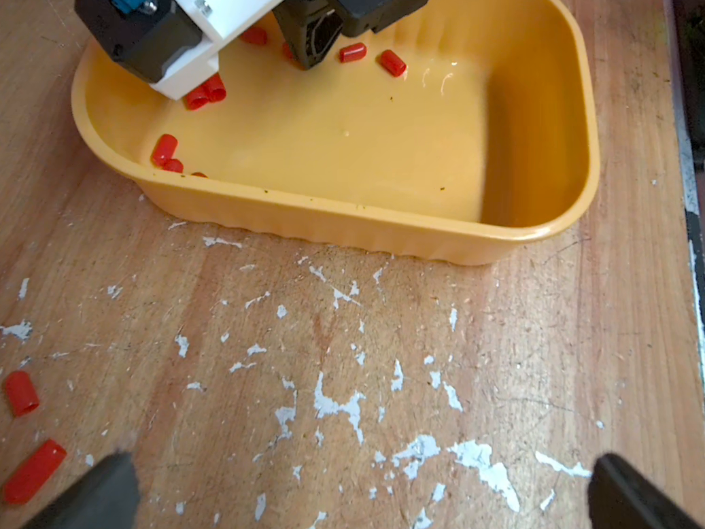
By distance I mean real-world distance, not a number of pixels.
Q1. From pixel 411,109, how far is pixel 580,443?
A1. 7.9 inches

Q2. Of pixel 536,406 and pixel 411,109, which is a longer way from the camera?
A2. pixel 411,109

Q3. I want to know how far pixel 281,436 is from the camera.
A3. 8.7 inches

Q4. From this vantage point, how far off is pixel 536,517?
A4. 8.7 inches

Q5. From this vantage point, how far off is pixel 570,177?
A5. 8.9 inches

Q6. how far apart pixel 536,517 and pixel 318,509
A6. 3.9 inches

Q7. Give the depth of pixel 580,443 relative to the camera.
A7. 9.2 inches

